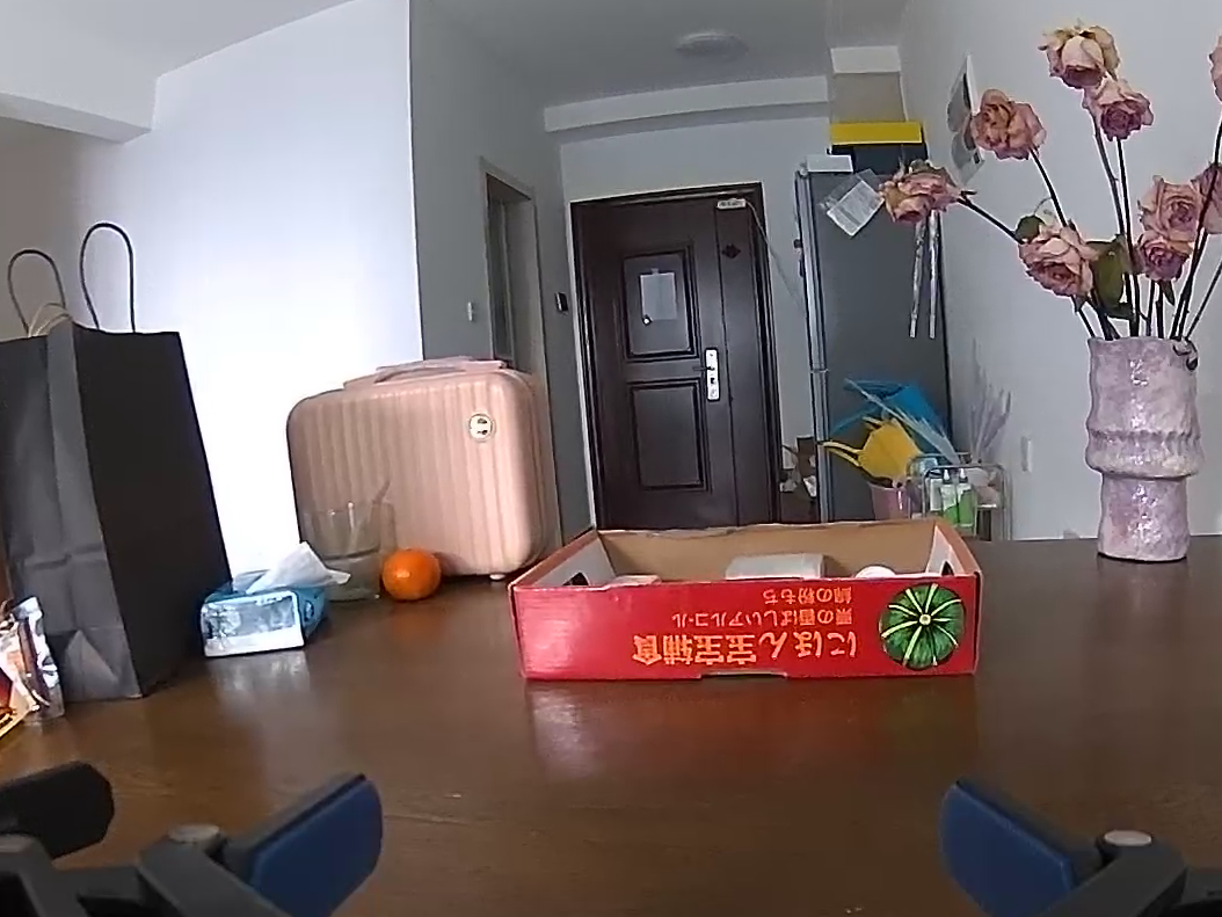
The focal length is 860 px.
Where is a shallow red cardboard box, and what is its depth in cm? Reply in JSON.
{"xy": [697, 624], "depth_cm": 58.1}
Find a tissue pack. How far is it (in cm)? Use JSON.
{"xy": [240, 619], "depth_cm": 72.7}
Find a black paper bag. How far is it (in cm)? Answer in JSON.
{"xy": [97, 446], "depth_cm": 59.6}
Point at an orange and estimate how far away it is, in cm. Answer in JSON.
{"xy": [414, 572], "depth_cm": 88.2}
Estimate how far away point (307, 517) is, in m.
0.960
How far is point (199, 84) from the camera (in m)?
2.922
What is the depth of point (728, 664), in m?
0.585
